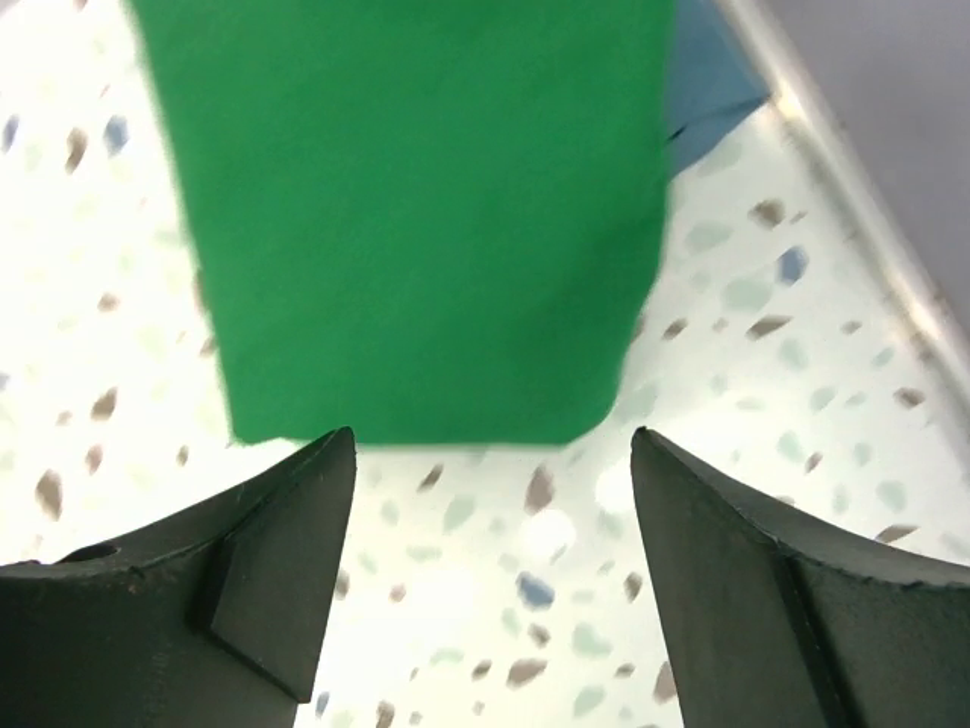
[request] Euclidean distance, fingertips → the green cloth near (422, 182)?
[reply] 0.108 meters
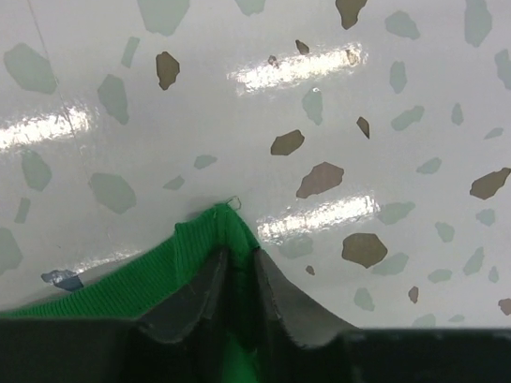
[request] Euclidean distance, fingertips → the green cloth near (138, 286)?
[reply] 0.043 meters
